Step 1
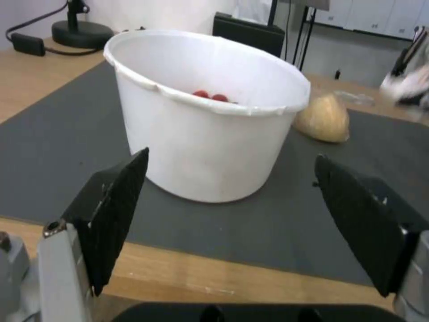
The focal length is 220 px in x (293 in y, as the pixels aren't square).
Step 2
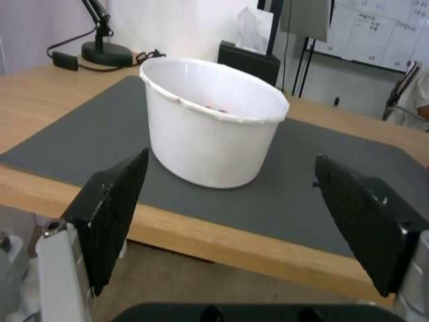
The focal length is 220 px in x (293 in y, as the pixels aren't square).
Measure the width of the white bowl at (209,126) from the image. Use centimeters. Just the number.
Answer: 17.9
